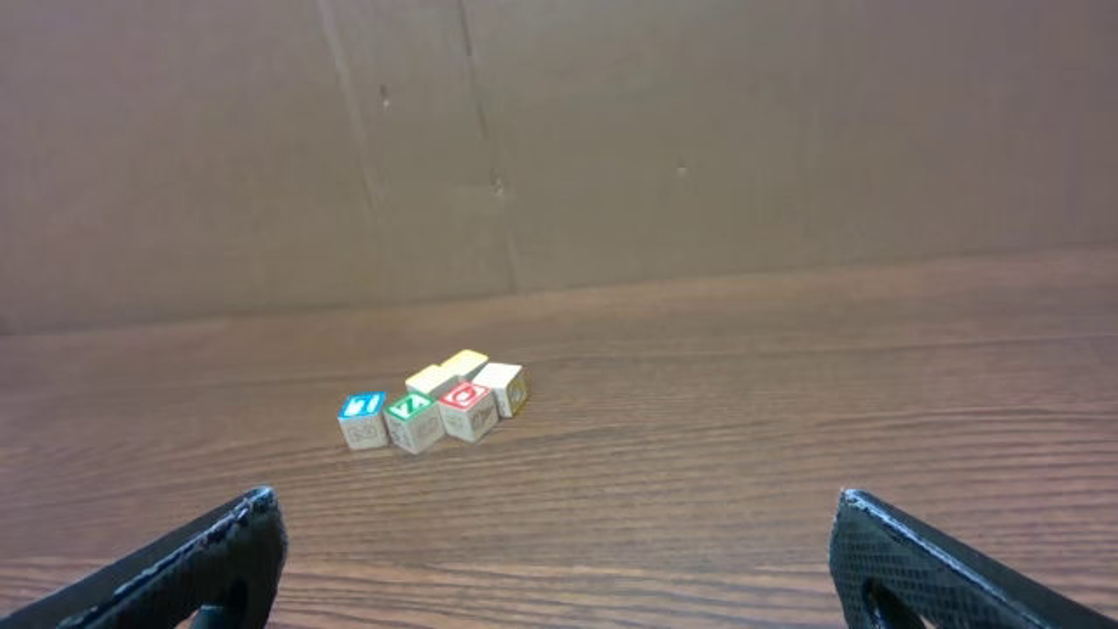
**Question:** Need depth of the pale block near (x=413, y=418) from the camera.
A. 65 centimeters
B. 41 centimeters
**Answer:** B

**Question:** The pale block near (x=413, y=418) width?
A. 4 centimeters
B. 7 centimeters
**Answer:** A

